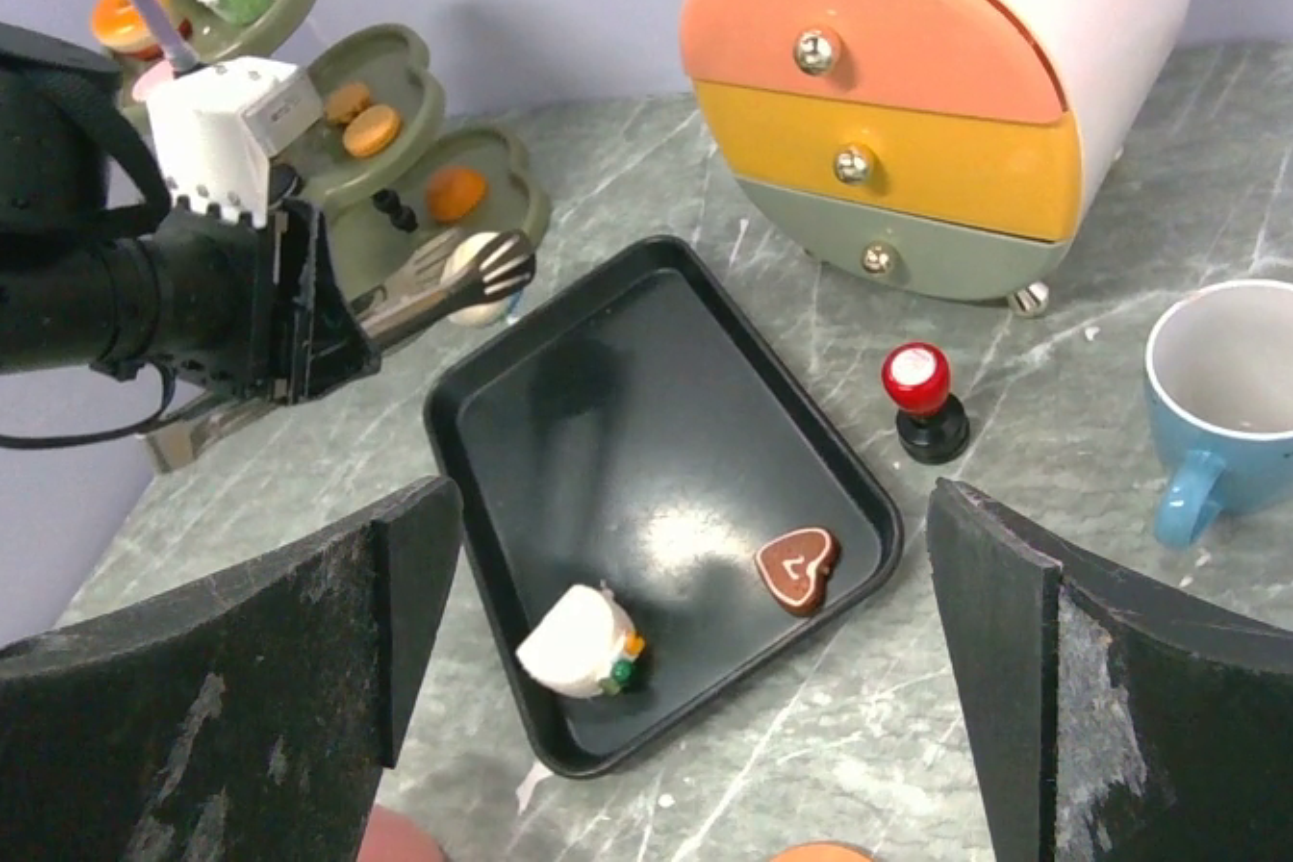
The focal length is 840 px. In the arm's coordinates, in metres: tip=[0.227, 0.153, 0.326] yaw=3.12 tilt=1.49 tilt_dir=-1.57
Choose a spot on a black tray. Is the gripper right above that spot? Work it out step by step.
Black tray: at (637, 443)
Spot straight below the gripper: (943, 804)
Gap right in the image ≈ -0.171 m
Gap up in the image ≈ 0.236 m
Image right, in the arm's axes = (cos(yaw), sin(yaw)) = (cos(3.12), sin(3.12)) = (-1.000, 0.022)
Image up, in the arm's axes = (-sin(yaw), cos(yaw)) = (-0.022, -1.000)
Move = gap right · image right + gap up · image up = -0.171 · (-1.000, 0.022) + 0.236 · (-0.022, -1.000) = (0.166, -0.240) m
Target = tip + move = (0.227, 0.153) + (0.166, -0.240) = (0.393, -0.087) m
Length of the move = √(0.166² + (-0.240)²) = 0.292 m
Lined up (within 0.02 m)? 0.292 ≥ 0.02, so no
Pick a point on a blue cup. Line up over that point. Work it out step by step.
Blue cup: at (1255, 351)
Spot straight below the gripper: (943, 804)
Gap right in the image ≈ 0.181 m
Gap up in the image ≈ 0.172 m
Image right, in the arm's axes = (cos(yaw), sin(yaw)) = (cos(3.12), sin(3.12)) = (-1.000, 0.022)
Image up, in the arm's axes = (-sin(yaw), cos(yaw)) = (-0.022, -1.000)
Move = gap right · image right + gap up · image up = 0.181 · (-1.000, 0.022) + 0.172 · (-0.022, -1.000) = (-0.185, -0.168) m
Target = tip + move = (0.227, 0.153) + (-0.185, -0.168) = (0.042, -0.015) m
Length of the move = √((-0.185)² + (-0.168)²) = 0.250 m
Lined up before the move (within 0.02 m)? 0.250 ≥ 0.02, so no
